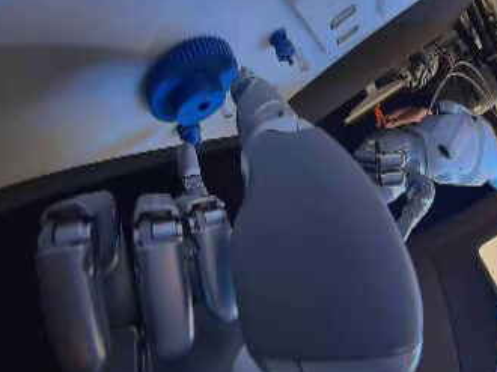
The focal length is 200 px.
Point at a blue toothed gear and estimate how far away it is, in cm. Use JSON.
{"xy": [193, 80], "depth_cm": 10.9}
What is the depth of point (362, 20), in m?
0.15
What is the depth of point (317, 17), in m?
0.12
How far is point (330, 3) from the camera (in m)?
0.11
